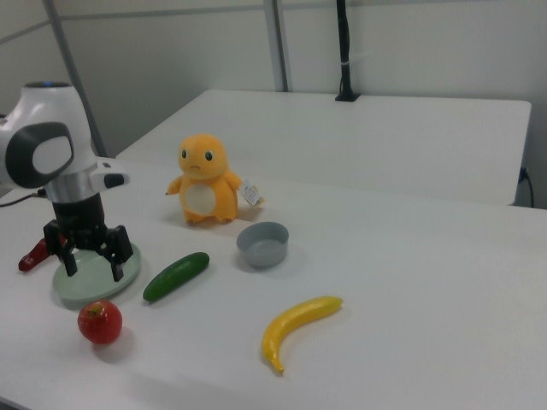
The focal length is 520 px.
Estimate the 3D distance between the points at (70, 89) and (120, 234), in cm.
24.9
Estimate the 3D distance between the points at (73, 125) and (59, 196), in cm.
11.7
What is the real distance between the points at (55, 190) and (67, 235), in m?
0.112
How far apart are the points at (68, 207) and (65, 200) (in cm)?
1.7
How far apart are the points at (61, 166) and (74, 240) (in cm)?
18.2
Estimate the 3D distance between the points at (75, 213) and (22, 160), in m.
0.160
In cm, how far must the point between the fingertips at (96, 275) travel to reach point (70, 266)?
4.8
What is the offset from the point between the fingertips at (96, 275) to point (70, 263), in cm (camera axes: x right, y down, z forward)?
-4.5, -2.2, -0.3
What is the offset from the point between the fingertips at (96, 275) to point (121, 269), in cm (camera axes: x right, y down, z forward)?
5.3, -1.4, -2.3
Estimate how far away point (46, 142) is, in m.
0.710
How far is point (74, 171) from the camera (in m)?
0.803
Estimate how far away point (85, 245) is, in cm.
88.9
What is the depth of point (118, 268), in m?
0.901
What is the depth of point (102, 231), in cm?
87.4
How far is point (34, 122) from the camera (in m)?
0.715
